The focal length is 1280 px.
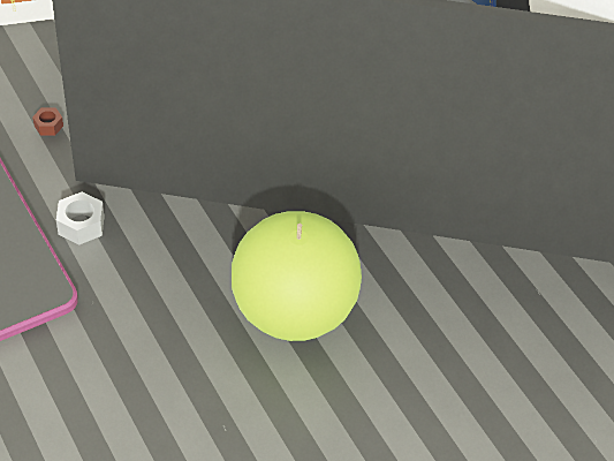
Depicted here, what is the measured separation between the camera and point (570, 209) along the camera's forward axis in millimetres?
728

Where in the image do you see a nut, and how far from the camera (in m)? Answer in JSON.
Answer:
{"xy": [76, 209], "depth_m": 0.755}

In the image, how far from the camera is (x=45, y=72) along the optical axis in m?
0.84

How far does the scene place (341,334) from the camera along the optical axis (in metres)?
0.71

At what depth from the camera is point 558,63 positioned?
2.132 ft

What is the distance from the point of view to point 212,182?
75.9 cm

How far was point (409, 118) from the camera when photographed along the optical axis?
69.4cm

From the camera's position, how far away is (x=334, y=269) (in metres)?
0.67

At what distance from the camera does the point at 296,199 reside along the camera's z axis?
0.76 meters
